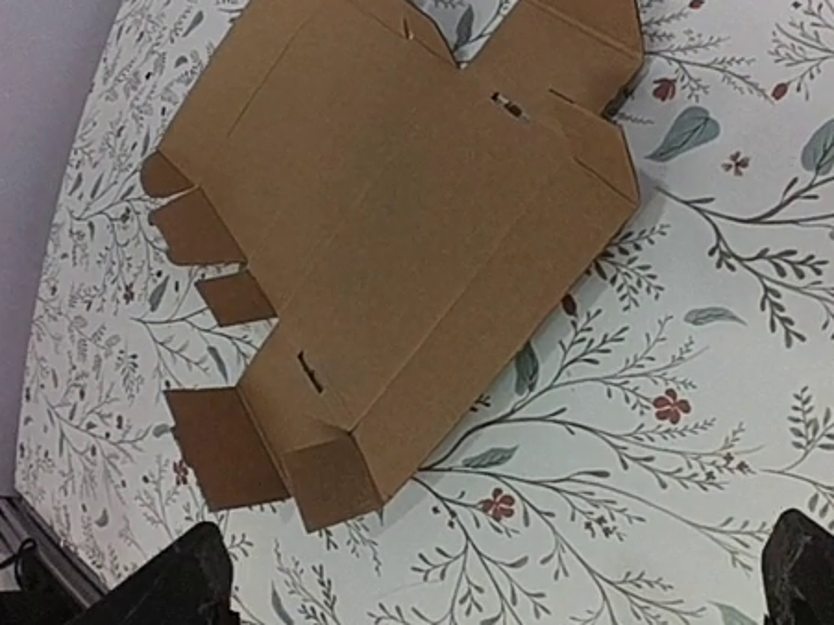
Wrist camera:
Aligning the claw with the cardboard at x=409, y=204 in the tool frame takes 4.1 cm to the left and 3.3 cm down.
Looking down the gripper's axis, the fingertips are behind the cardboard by 23.8 cm.
